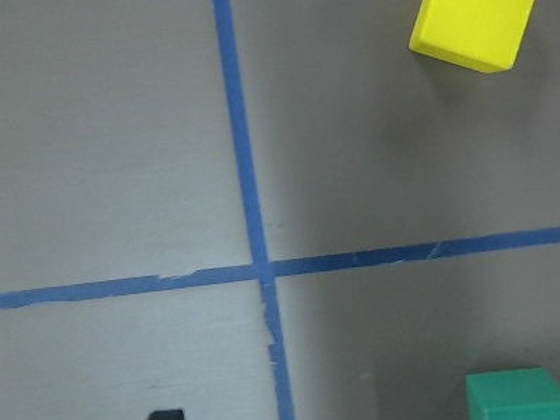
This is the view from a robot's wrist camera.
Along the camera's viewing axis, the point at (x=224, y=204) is 39.7 centimetres out.
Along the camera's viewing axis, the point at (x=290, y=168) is 39.1 centimetres out.
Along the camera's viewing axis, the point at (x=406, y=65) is 37.6 centimetres out.
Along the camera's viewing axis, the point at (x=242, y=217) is 39.7 centimetres out.
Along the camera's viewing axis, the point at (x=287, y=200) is 39.4 centimetres out.
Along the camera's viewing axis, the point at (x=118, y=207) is 40.2 centimetres out.
